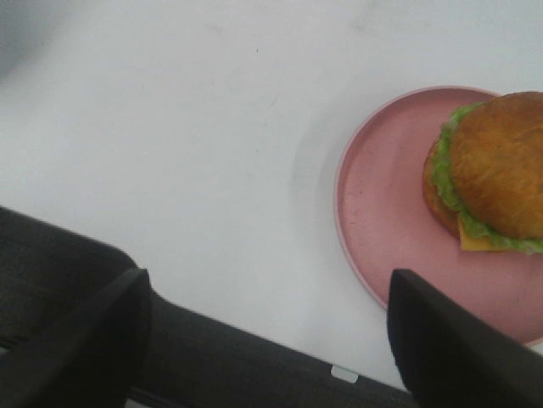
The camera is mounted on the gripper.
- The surface at (143, 41) — depth? In centimetres, please. Return JSON.
- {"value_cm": 39.7}
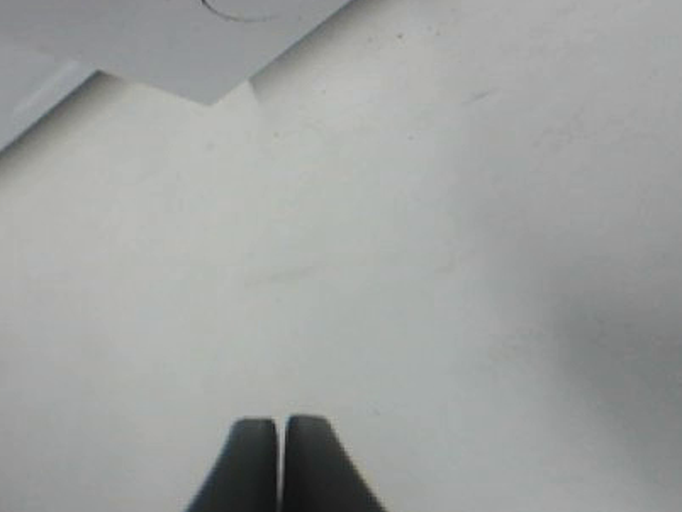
- The surface at (418, 90) — depth? In centimetres, please. Return JSON.
- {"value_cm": 21.1}
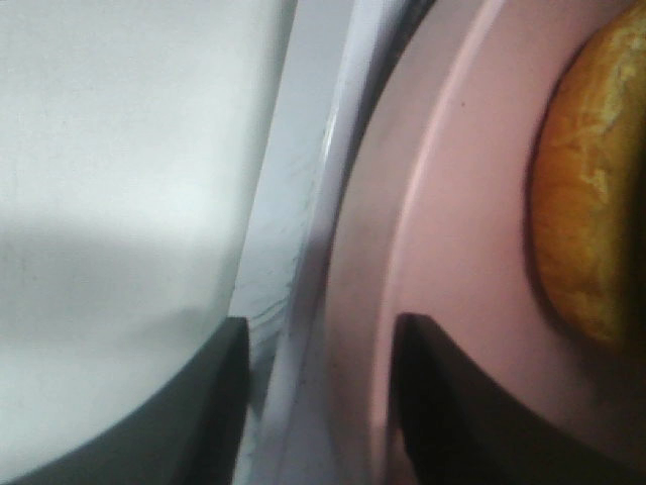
- The surface at (85, 449) — depth? In centimetres, please. Return JSON.
- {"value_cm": 6.7}
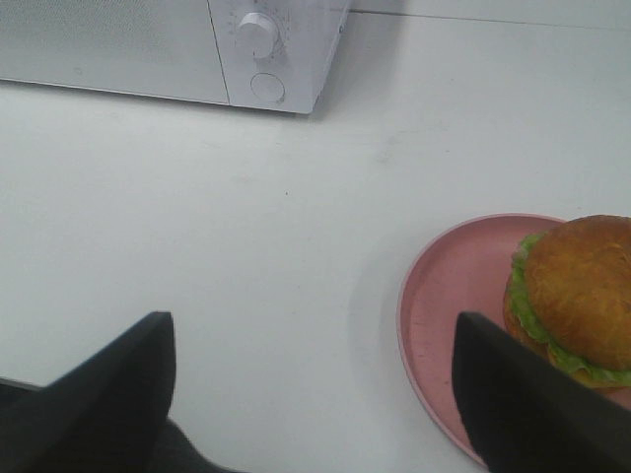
- The surface at (461, 300) — depth? In centimetres, please. Return JSON.
- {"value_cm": 38.8}
